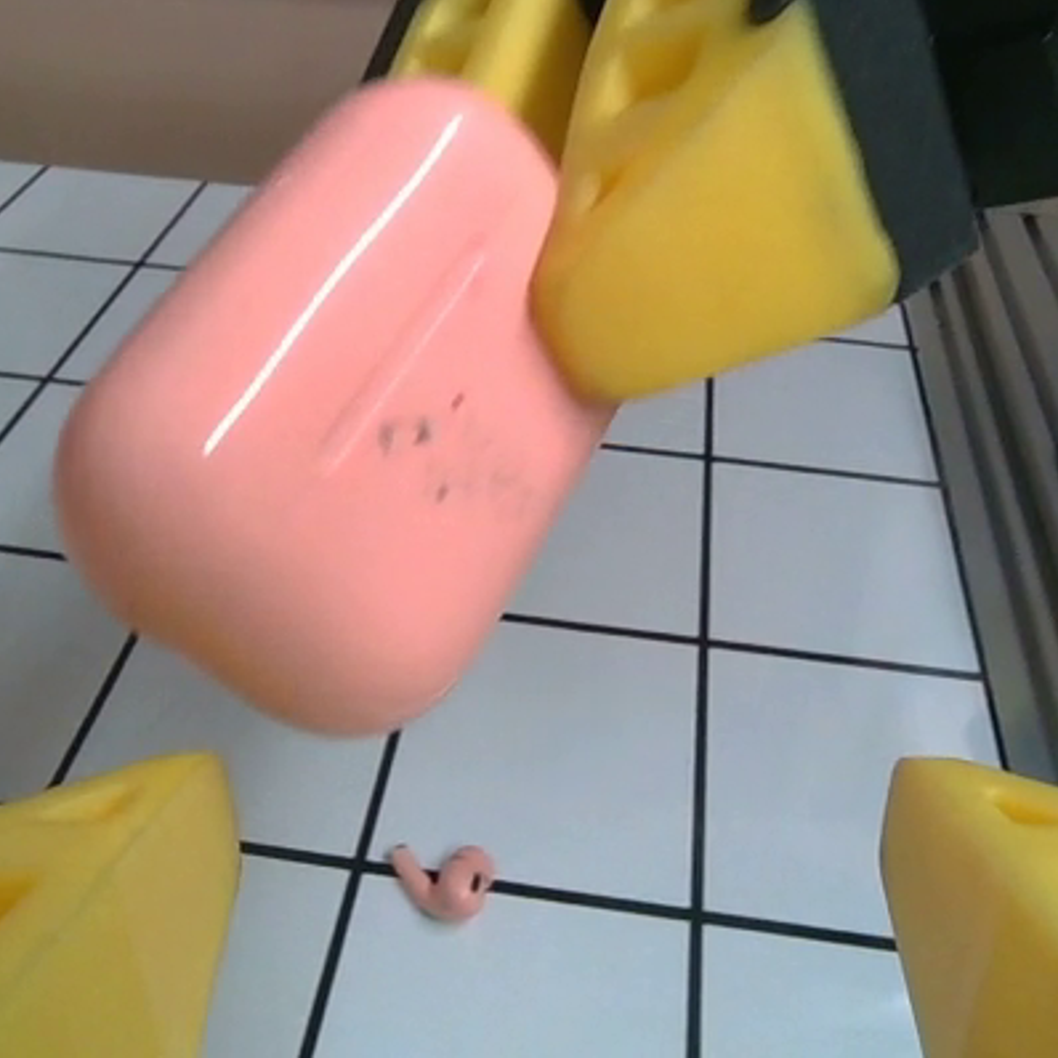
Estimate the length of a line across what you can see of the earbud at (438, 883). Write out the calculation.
Physical span ≈ 2.6 cm
Edges: (402, 883), (490, 883)
Span in pixels = 490 − 402 = 88 px
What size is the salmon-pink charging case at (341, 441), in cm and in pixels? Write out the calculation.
Physical span ≈ 5.6 cm
Edges: (183, 652), (550, 163)
Span in pixels = √((550 − 183)² + (652 − 163)²) = 611 px
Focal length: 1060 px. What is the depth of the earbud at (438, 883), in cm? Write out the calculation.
Depth = focal length × physical span ÷ span in pixels = 1060 × 2.6 ÷ 88 = 31.3 cm
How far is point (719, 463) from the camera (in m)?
0.451
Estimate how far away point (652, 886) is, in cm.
30.9
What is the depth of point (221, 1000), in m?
0.279
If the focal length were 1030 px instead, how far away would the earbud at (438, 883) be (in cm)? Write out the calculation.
Depth = focal length × physical span ÷ span in pixels = 1030 × 2.6 ÷ 88 = 30.4 cm
